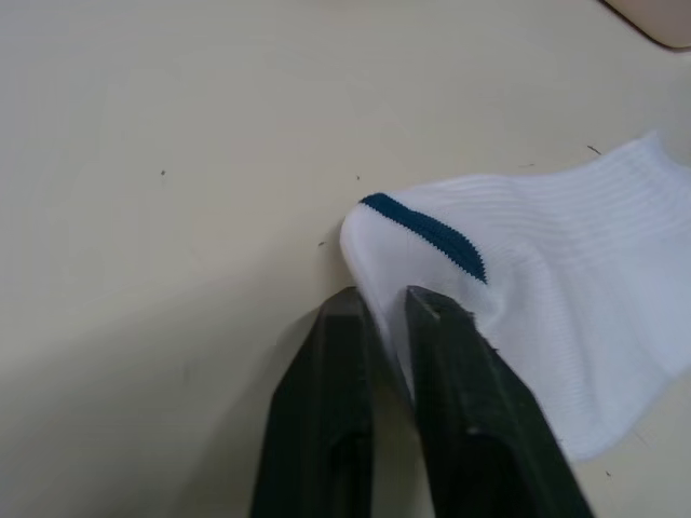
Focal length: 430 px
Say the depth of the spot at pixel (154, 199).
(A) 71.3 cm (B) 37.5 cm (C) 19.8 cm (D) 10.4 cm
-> D
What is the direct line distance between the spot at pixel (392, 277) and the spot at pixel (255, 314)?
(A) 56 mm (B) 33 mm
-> B
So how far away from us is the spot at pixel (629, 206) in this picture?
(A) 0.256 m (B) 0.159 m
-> B
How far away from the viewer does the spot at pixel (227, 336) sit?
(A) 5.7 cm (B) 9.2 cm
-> B
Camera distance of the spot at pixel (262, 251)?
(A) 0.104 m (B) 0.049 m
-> A
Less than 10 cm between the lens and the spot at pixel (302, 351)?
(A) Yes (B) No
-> A
